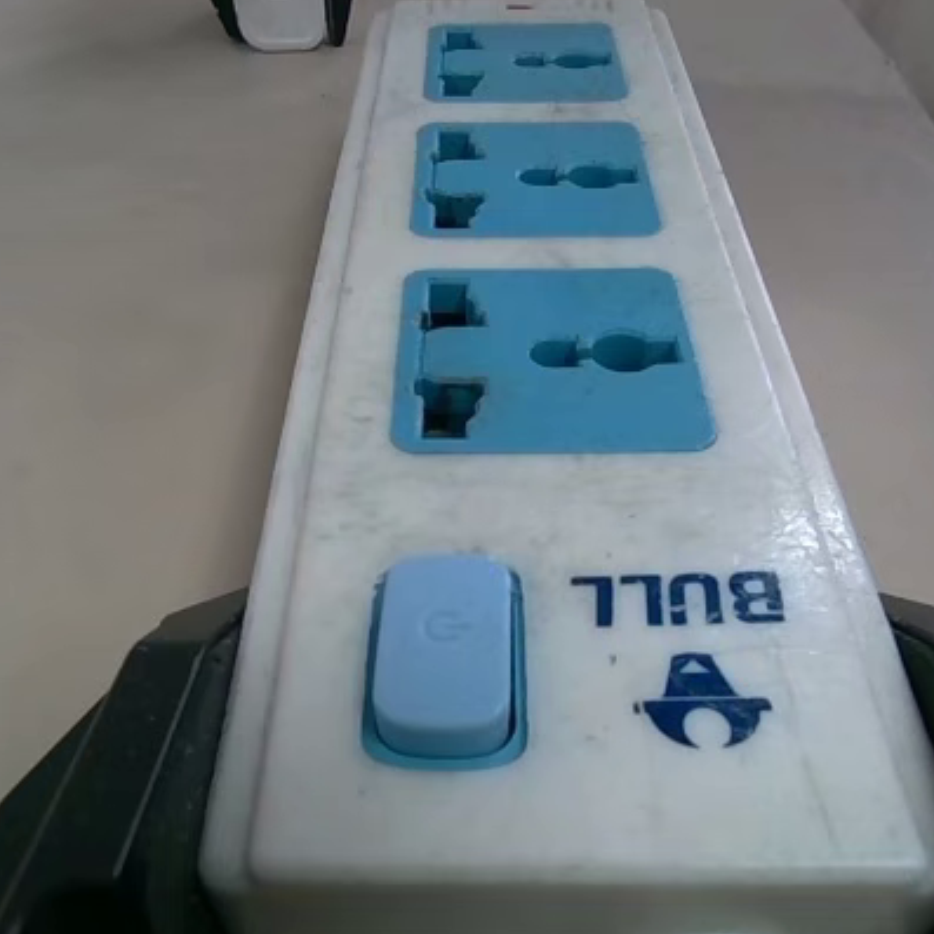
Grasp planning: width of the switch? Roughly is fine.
About 1 cm.
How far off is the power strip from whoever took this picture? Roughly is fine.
About 7 cm.
